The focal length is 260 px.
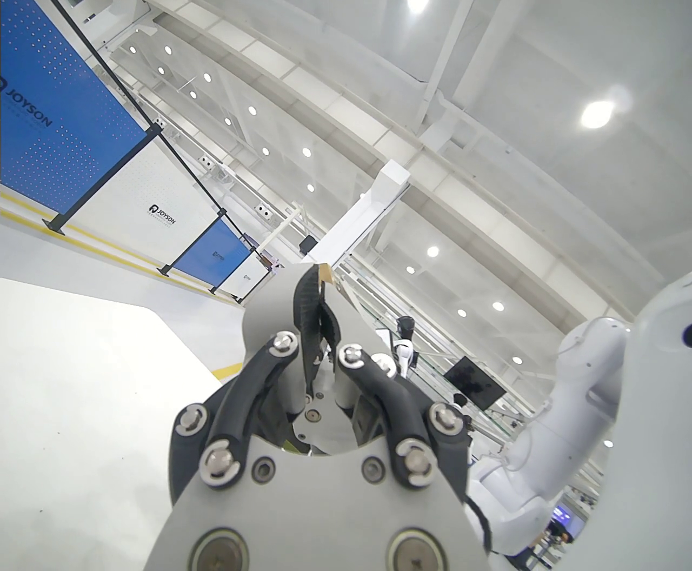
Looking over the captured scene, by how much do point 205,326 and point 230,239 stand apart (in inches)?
61.07

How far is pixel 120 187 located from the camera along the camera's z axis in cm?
210.7

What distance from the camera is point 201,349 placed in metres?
2.346

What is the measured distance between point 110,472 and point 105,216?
106.07 inches

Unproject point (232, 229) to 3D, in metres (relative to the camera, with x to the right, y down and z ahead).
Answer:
(-1.403, -0.874, 3.807)

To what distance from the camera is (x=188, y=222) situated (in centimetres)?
303.7

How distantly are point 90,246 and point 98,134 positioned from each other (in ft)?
3.051

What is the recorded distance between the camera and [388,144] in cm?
452.2

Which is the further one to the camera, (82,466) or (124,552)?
(82,466)

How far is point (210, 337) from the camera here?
8.985 feet

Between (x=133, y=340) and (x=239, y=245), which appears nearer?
(x=133, y=340)

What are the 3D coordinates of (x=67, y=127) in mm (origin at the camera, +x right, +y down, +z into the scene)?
(-1689, -1050, 1518)

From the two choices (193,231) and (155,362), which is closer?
(155,362)

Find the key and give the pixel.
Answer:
(325, 270)

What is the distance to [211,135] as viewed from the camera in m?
7.126

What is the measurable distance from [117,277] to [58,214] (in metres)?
0.616

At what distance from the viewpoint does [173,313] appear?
2.455 metres

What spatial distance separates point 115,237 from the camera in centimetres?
239.7
